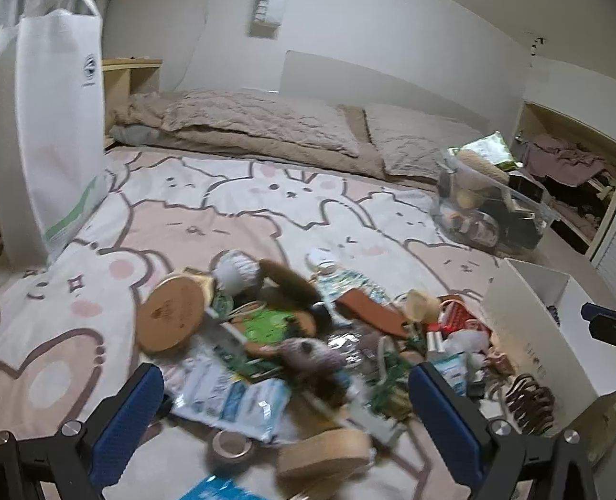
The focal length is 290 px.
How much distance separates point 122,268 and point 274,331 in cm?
25.0

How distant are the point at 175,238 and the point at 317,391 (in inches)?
14.27

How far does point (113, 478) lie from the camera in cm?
5.0

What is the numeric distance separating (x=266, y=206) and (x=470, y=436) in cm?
61.5

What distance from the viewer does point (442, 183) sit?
2.643 feet

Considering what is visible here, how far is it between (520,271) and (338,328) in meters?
0.40

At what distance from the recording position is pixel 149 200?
0.54m

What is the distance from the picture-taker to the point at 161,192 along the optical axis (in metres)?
0.58

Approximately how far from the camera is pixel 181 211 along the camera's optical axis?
0.54 m

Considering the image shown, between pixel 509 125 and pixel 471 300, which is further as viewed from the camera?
pixel 509 125

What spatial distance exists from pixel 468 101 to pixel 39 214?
5.848 feet

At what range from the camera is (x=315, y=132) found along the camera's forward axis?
0.96 metres

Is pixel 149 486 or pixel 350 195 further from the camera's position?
pixel 350 195

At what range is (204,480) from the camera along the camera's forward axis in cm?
17.4

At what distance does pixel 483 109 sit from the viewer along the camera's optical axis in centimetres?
131.2

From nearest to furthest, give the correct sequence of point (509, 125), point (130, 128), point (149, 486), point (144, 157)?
1. point (149, 486)
2. point (144, 157)
3. point (130, 128)
4. point (509, 125)

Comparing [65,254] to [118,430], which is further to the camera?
[65,254]

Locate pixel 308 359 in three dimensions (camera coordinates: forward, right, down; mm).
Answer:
(238, 2, 93)

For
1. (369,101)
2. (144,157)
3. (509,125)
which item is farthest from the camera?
(509,125)

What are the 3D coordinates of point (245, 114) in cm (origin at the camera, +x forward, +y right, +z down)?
(88.0, -19.4, -45.2)

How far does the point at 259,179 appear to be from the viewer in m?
0.75

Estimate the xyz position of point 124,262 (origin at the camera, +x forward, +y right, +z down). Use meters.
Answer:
(0.381, -0.275, 0.013)

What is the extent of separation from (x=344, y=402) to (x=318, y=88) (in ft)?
4.32
